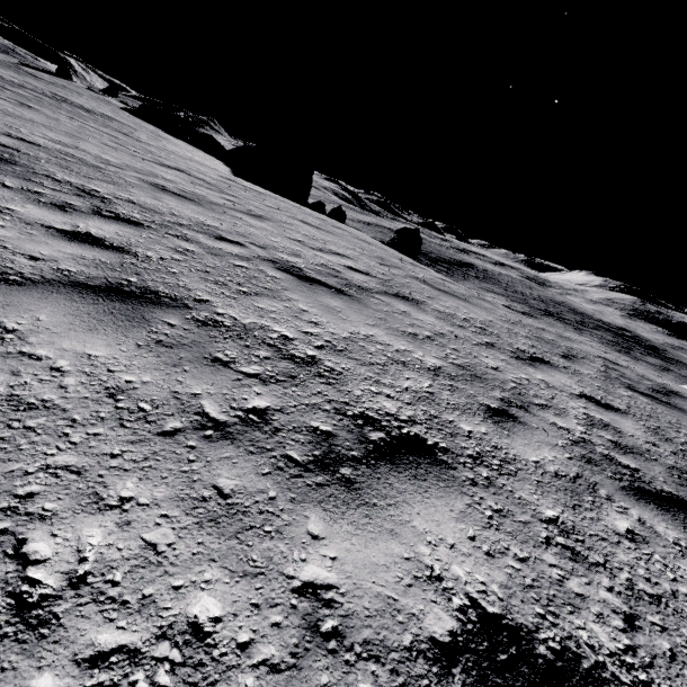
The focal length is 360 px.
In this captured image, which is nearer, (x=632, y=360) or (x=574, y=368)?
(x=574, y=368)

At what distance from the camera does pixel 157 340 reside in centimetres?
221

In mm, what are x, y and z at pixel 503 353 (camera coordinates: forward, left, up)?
(4932, -2198, -132)

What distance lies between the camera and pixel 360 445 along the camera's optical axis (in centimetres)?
199

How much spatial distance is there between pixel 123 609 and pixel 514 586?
4.78ft

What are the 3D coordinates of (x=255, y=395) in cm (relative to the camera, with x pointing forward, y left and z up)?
(206, 51, -30)

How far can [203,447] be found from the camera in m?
1.59

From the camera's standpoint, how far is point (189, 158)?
51.9 feet

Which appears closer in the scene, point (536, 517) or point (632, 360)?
point (536, 517)

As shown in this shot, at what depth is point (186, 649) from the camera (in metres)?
0.95

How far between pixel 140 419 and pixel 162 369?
1.40 ft

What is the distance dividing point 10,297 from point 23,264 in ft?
1.84

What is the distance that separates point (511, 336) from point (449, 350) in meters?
2.67

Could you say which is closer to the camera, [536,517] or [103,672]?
[103,672]

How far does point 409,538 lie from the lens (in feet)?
5.04

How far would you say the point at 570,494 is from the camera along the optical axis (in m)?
2.30

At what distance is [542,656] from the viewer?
1279 millimetres

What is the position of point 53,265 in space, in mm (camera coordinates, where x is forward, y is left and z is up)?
(2612, 2094, 565)

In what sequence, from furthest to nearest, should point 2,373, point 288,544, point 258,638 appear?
1. point 2,373
2. point 288,544
3. point 258,638

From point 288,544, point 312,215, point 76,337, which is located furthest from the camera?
point 312,215

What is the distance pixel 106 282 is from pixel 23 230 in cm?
104

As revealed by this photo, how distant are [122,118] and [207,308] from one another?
94.8ft

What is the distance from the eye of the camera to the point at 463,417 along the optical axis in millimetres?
2745
